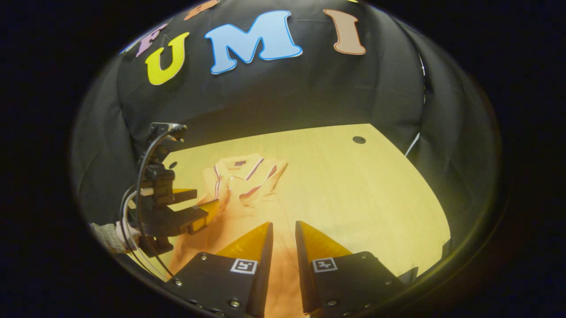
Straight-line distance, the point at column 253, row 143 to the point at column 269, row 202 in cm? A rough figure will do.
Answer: 36 cm
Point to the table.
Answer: column 353, row 198
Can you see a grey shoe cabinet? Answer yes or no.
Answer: No
